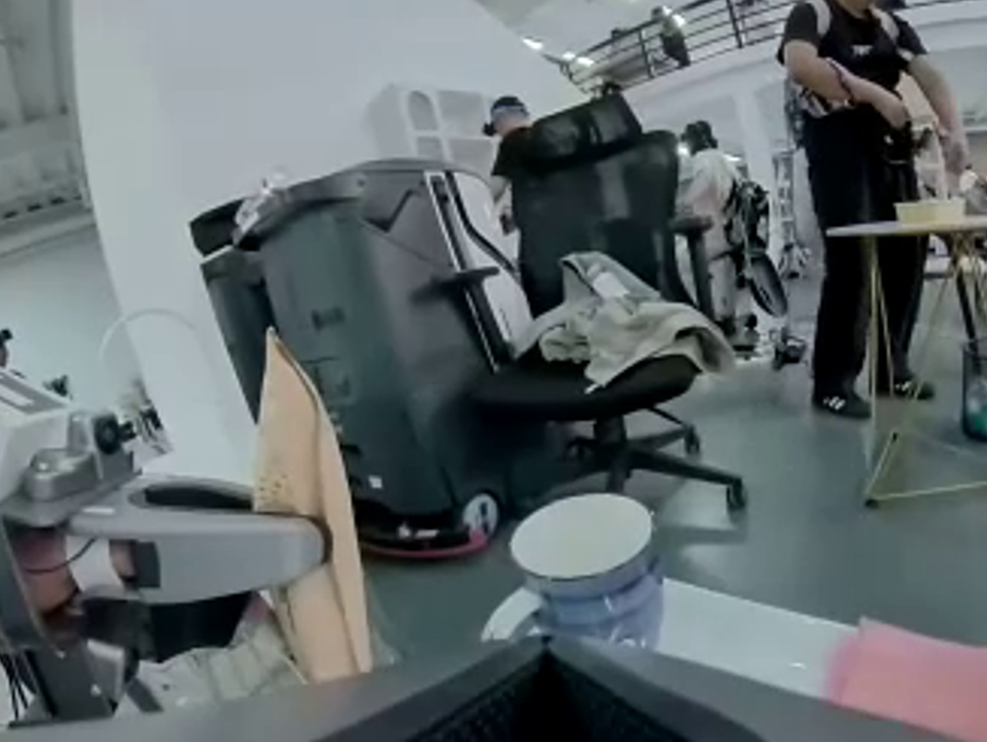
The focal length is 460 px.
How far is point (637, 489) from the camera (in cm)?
136.9
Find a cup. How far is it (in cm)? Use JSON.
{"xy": [585, 555], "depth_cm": 21.7}
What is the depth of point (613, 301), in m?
1.05
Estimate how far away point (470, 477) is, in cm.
125.0
